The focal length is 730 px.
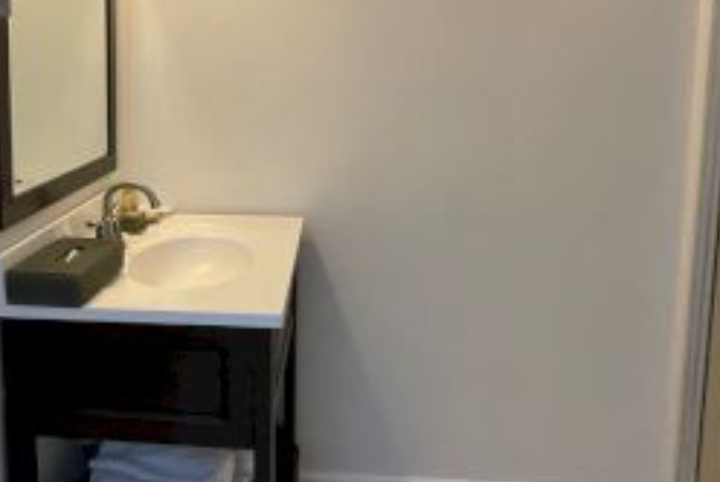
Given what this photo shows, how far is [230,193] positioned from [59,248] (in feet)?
2.59

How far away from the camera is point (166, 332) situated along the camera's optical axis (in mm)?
1461

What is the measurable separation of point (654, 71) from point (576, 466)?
4.08ft

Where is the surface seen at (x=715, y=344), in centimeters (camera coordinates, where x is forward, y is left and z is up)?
(231, -100, -28)

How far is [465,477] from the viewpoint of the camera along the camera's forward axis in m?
2.50

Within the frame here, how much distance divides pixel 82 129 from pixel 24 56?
401mm

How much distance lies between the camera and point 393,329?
2371 mm

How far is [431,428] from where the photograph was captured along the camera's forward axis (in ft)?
8.06

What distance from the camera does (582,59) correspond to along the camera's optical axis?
2.18 m

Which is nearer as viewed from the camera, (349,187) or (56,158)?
(56,158)

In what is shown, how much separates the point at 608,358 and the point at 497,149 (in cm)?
74

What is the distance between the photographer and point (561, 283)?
2356 mm

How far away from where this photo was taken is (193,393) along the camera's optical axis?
1495 millimetres

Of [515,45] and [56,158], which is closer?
[56,158]

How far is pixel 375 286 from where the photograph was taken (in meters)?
2.33

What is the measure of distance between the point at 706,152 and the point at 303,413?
1448mm

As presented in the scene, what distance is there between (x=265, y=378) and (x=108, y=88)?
3.40 ft

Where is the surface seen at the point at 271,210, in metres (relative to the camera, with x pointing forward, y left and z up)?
(2.27, 0.29, 0.10)

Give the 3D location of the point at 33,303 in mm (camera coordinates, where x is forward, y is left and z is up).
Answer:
(1393, 648, -120)

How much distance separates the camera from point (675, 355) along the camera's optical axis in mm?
2416
